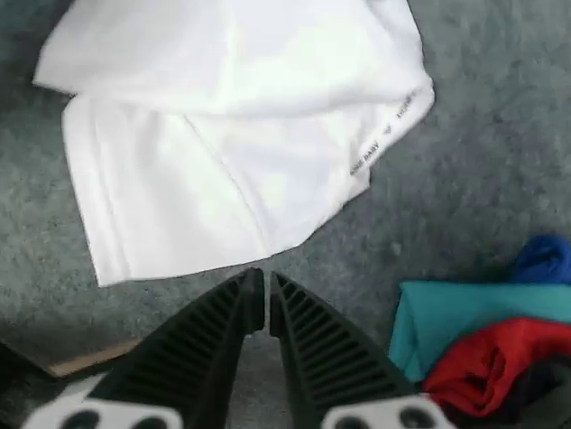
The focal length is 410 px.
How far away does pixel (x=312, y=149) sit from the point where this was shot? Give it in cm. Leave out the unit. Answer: 24.5
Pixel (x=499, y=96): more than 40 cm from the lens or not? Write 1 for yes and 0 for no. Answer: 0
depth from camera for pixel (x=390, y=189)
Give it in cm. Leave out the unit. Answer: 25.7
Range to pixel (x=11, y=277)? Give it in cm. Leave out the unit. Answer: 24.1
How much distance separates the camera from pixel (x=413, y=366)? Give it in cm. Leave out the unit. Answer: 25.6
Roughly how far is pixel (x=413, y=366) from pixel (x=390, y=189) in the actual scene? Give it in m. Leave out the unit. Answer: 0.113
